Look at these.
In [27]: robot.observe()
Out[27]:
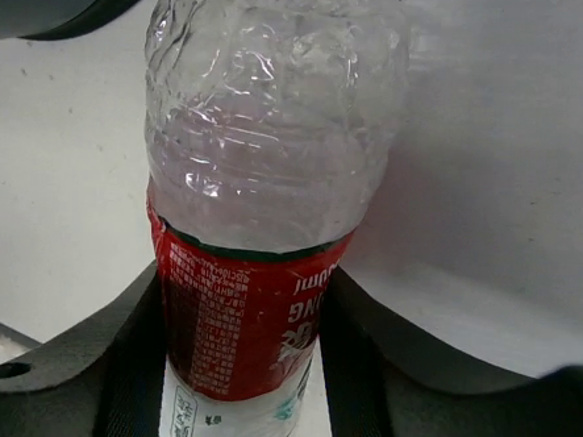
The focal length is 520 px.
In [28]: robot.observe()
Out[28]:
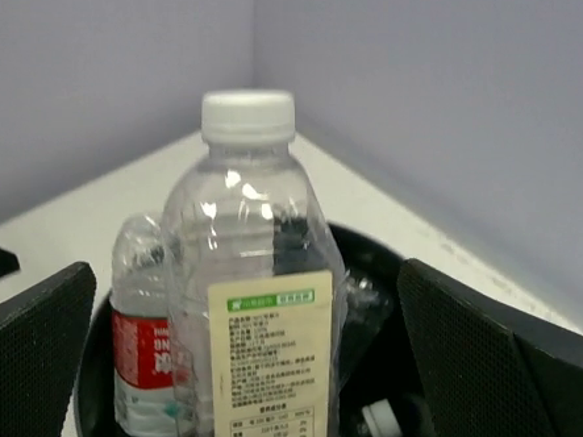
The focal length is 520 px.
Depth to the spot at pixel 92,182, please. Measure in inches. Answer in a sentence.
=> Along the camera's viewing axis, the spot at pixel 92,182 is 30.2 inches out.
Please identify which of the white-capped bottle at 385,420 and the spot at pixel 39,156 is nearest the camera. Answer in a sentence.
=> Comparing how far the white-capped bottle at 385,420 and the spot at pixel 39,156 are from the camera, the nearer is the white-capped bottle at 385,420.
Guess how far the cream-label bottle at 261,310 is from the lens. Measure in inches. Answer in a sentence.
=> The distance between the camera and the cream-label bottle at 261,310 comes out to 8.2 inches.
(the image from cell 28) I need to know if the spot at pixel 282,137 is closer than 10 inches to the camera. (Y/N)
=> Y
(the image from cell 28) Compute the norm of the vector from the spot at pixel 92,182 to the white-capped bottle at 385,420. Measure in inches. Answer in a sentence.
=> Taking depth into account, the spot at pixel 92,182 and the white-capped bottle at 385,420 are 22.0 inches apart.
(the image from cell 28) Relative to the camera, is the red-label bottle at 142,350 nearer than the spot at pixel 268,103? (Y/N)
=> N
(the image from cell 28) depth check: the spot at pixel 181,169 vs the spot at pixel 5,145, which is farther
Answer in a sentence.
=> Between the spot at pixel 5,145 and the spot at pixel 181,169, the one that lies farther from the camera is the spot at pixel 181,169.
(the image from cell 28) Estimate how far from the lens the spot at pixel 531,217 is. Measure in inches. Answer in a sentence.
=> The camera is separated from the spot at pixel 531,217 by 25.5 inches.
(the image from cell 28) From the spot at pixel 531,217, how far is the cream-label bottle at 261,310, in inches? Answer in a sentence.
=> The estimated distance from the cream-label bottle at 261,310 to the spot at pixel 531,217 is 21.0 inches.
